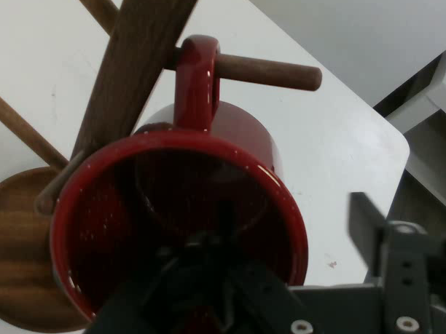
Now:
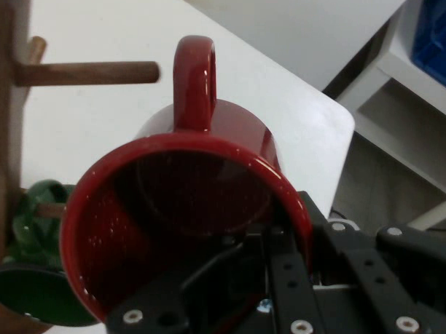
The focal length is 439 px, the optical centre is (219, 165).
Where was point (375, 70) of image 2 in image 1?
[424, 100]
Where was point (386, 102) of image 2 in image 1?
[426, 135]
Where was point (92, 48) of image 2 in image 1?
hidden
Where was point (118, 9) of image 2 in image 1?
hidden
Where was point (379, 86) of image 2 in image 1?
[425, 117]
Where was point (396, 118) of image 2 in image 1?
[434, 152]
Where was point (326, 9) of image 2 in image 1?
[384, 31]
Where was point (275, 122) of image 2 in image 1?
[330, 137]
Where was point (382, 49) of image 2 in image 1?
[433, 80]
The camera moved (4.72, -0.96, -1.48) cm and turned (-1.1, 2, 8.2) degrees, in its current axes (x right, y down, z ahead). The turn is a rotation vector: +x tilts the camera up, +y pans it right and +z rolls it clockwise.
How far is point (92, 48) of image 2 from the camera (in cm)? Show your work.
Match in image 1: hidden, so can't triangulate
Depth: about 60.3 cm
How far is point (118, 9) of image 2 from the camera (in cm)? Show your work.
Match in image 1: hidden, so can't triangulate
Depth: about 66.3 cm
